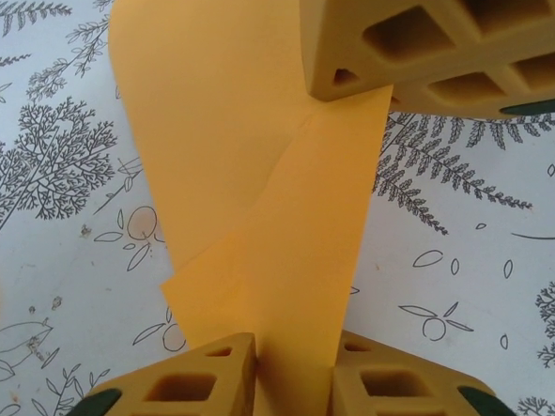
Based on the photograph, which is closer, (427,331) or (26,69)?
(427,331)

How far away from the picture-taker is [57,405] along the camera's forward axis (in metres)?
0.115

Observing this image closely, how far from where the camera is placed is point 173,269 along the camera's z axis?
0.412 feet

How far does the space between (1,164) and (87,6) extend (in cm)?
8.6

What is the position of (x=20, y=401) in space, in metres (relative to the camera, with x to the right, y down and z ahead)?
(-0.082, 0.062, 0.118)

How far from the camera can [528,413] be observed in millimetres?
98

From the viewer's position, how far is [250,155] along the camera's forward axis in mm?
107

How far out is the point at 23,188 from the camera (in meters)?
0.146

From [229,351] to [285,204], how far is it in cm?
3.5

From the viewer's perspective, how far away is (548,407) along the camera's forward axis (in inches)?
3.85

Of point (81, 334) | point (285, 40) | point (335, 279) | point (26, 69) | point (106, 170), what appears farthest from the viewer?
point (26, 69)

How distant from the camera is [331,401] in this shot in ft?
0.246

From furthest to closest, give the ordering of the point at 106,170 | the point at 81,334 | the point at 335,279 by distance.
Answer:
the point at 106,170
the point at 81,334
the point at 335,279

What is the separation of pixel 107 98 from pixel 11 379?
0.109 m

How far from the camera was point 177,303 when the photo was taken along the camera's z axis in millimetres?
120

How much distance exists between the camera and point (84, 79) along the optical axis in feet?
0.528

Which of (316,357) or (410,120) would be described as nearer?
(316,357)

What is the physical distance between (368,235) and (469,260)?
31mm

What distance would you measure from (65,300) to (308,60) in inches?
4.58

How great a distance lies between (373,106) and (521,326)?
85 millimetres

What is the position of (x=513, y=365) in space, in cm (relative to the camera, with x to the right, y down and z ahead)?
(6.7, 4.5, 10.2)

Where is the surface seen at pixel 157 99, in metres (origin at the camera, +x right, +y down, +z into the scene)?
(-0.044, -0.040, 0.137)

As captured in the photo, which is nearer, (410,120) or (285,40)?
(285,40)
